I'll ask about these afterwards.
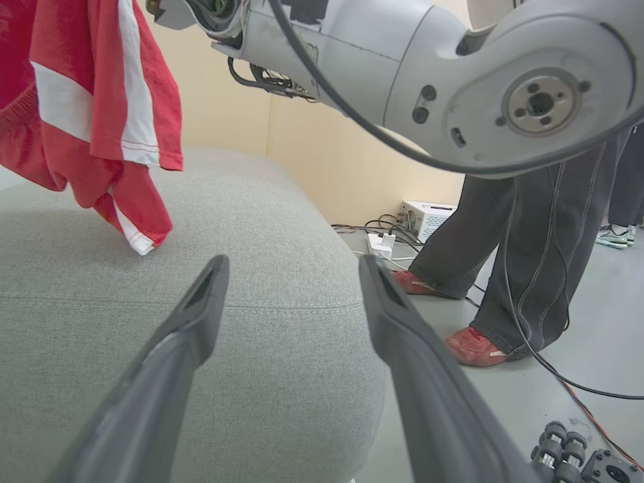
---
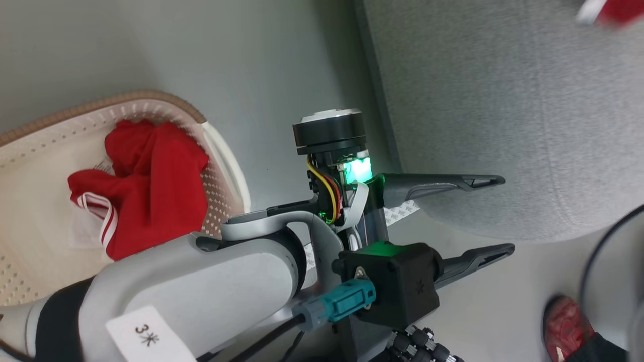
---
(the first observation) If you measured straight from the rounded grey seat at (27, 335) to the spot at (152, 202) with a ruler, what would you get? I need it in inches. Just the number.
5.7
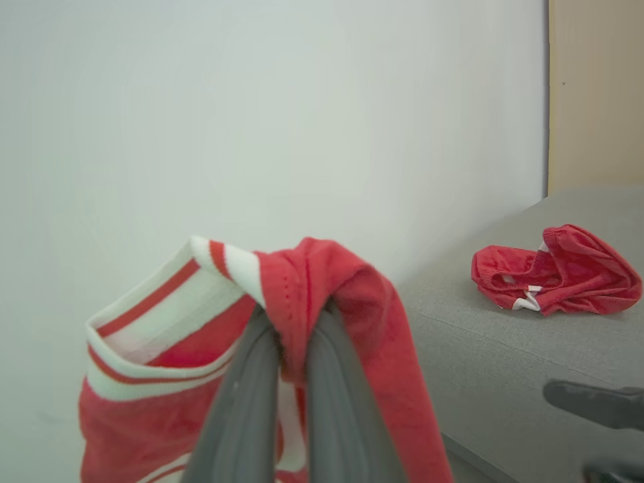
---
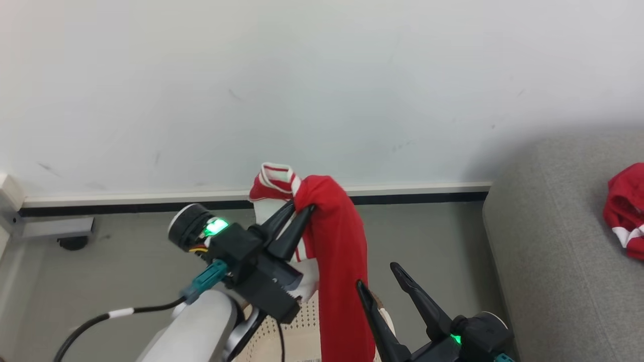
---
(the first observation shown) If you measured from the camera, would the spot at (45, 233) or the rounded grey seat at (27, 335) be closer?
rounded grey seat at (27, 335)
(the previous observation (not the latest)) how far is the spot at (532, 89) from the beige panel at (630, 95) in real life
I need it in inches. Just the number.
12.5
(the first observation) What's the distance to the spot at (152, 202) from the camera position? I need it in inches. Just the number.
10.9
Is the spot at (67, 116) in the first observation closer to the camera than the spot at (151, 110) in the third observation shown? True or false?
true
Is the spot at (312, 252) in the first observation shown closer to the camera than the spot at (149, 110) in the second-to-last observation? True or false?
true
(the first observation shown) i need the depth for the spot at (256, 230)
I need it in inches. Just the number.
15.1
